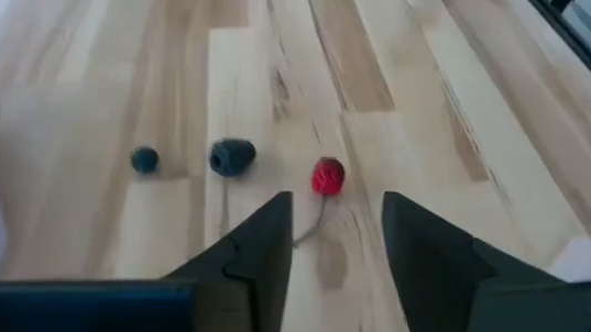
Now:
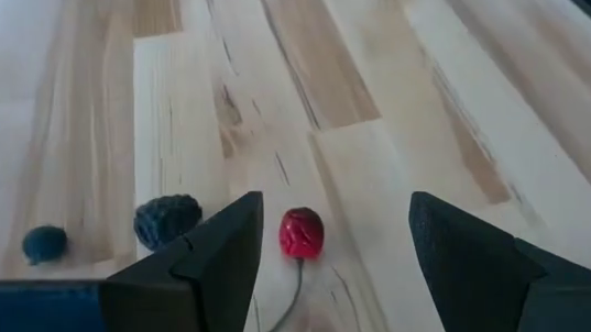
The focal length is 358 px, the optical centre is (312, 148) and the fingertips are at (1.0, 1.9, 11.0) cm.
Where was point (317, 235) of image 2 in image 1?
[339, 180]
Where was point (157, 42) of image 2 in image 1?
[228, 33]
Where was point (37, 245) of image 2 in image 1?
[141, 161]
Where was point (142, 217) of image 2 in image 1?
[218, 148]
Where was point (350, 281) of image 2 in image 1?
[359, 216]
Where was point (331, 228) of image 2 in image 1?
[349, 179]
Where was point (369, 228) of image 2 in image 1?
[377, 183]
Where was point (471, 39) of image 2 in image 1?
[477, 62]
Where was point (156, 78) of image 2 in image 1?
[226, 59]
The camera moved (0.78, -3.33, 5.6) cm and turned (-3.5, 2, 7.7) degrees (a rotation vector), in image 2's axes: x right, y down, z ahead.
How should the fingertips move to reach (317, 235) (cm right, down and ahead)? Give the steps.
Match in image 1: (339, 180)
Lens distortion: small
Without the rotation = (339, 180) rotated by (3.5, -2, -7.7) degrees = (329, 155)
Parallax in y = 155 - 235 = -80 px
Pixels from centre = 155 - 148 = 7 px
Depth = (focal length × move down - pixels from centre × move ahead) / parallax = (358 × (-3.33) - 7 × 5.6) / (-80) = (-1192.14 - 39.2) / (-80) = -1231.34 / (-80) = 15.4 cm
Right of the camera = (x - centre x) × depth / focal length = (317 - 312) × 15.4 / 358 = 0.2 cm
Down from the camera = (y - centre y) × depth / focal length = (235 - 148) × 15.4 / 358 = 3.7 cm
From the fingertips = (right, down, depth) - fingertips = (0.2, 3.7, 15.4) - (1.0, 1.9, 11.0) = (-0.8, 1.8, 4.4) cm
Between the fingers? no
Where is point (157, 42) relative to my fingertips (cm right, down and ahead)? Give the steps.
Match in image 1: (228, 33)
Lens distortion: small
Without the rotation = (228, 33) rotated by (3.5, -2, -7.7) degrees = (196, 21)
Parallax in x = 196 - 157 = 39 px
Pixels from centre = 196 - 312 = -116 px
Depth = (focal length × move right - pixels from centre × move ahead) / parallax = (358 × 0.78 - (-116) × 5.6) / 39 = (279.24 - (-649.6)) / 39 = 928.84 / 39 = 23.8 cm
Right of the camera = (x - centre x) × depth / focal length = (157 - 312) × 23.8 / 358 = -10.3 cm
Down from the camera = (y - centre y) × depth / focal length = (42 - 148) × 23.8 / 358 = -7.0 cm
From the fingertips = (right, down, depth) - fingertips = (-10.3, -7.0, 23.8) - (1.0, 1.9, 11.0) = (-11.3, -8.9, 12.8) cm
Between the fingers? no
